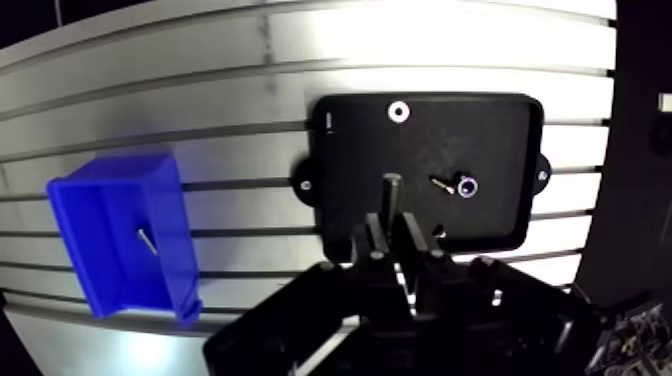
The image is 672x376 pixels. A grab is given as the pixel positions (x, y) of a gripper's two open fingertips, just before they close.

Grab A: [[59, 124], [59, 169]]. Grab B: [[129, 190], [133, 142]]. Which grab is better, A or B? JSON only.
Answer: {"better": "B", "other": "finger_hits_object"}

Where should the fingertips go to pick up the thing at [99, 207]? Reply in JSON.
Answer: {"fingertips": [[151, 240], [197, 243]]}

